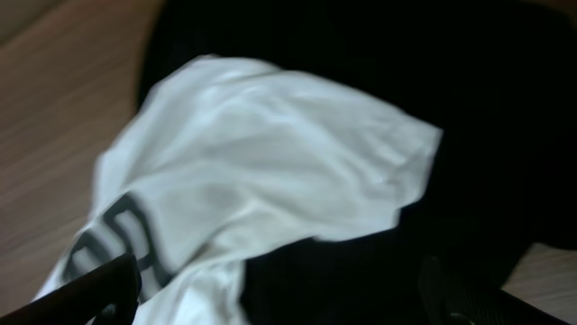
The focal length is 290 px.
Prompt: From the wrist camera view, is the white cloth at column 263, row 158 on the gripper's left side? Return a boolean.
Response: true

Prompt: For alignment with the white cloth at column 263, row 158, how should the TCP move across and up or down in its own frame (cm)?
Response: left: 1.9 centimeters / down: 2.5 centimeters

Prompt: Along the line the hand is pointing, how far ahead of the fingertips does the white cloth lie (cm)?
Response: 14.5 centimeters

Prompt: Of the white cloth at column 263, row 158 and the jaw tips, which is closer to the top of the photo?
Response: the white cloth at column 263, row 158

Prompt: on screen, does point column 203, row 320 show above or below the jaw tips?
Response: below

